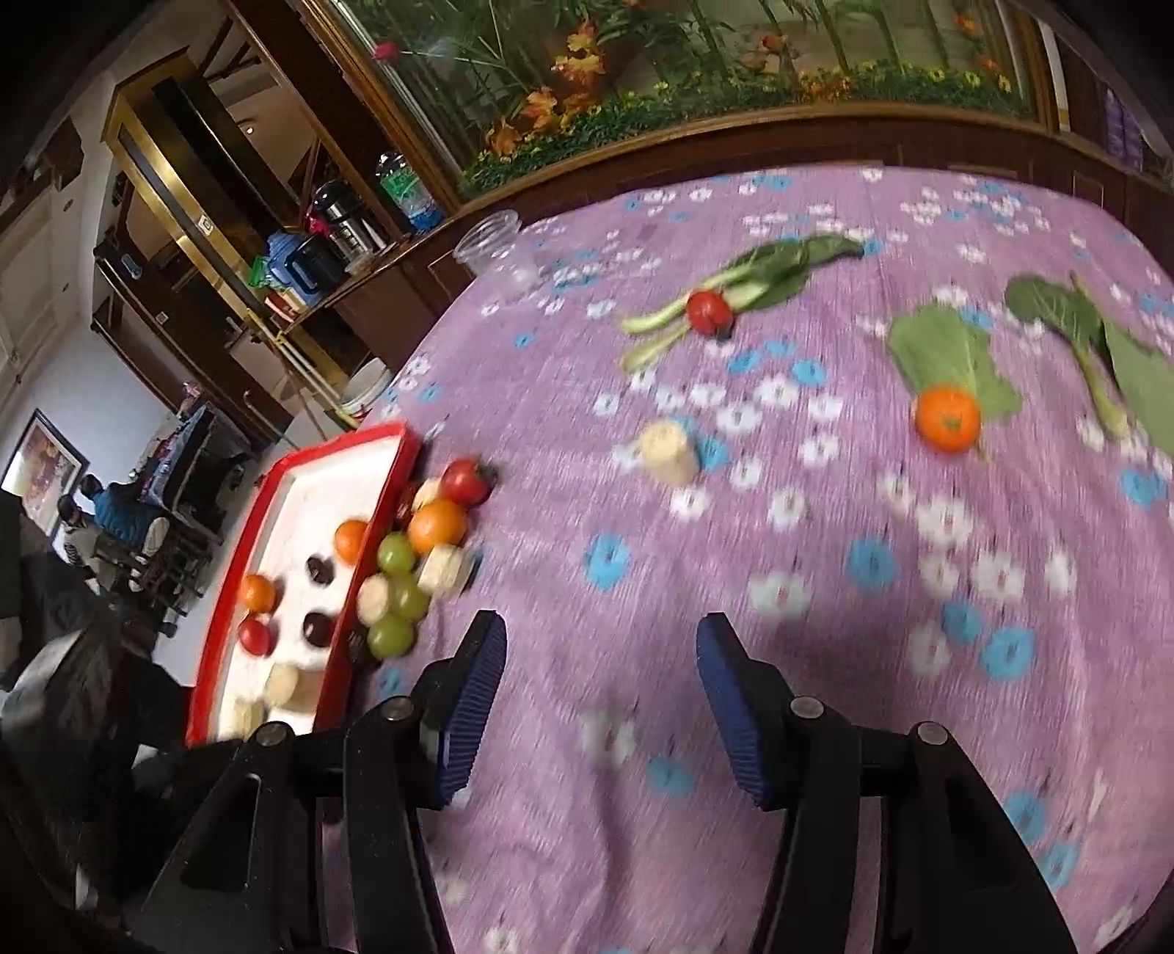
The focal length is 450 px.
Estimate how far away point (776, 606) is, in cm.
17.1
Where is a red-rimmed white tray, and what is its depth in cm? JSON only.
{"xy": [356, 475], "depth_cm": 35.1}
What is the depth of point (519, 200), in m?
1.08
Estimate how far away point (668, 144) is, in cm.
85.3
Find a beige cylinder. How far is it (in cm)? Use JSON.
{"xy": [666, 448], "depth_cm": 21.0}
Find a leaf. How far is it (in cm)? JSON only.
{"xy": [931, 346], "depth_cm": 19.3}
